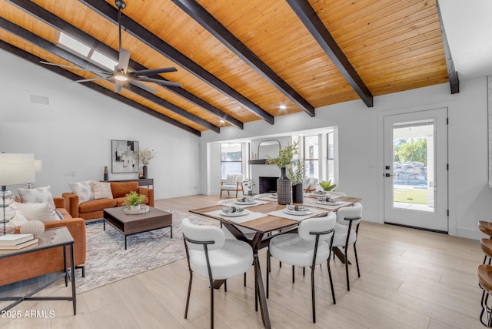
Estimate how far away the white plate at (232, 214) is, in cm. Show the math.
Edge pixels: (218, 213), (249, 212)
Real size ≈ 27.2 cm
Apparent size = sqrt((249 - 218)^2 + (213 - 212)^2) = 31 px
Focal length ≈ 230 px
Distance from the camera = focal length * real size / apparent size = 230 * 27.2 / 31 = 201.8 cm
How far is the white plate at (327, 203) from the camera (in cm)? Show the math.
Edge pixels: (316, 203), (342, 203)
Real size ≈ 27.8 cm
Apparent size = 342 - 316 = 26 px
Distance from the camera = focal length * real size / apparent size = 230 * 27.8 / 26 = 245.9 cm
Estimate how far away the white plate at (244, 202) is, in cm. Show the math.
Edge pixels: (233, 202), (257, 202)
Real size ≈ 25.4 cm
Apparent size = 257 - 233 = 24 px
Distance from the camera = focal length * real size / apparent size = 230 * 25.4 / 24 = 243.4 cm
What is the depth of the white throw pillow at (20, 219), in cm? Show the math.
Edge pixels: (15, 210), (26, 222)
Real size ≈ 16.7 cm
Apparent size = sqrt((26 - 15)^2 + (222 - 210)^2) = 16 px
Distance from the camera = focal length * real size / apparent size = 230 * 16.7 / 16 = 240.1 cm
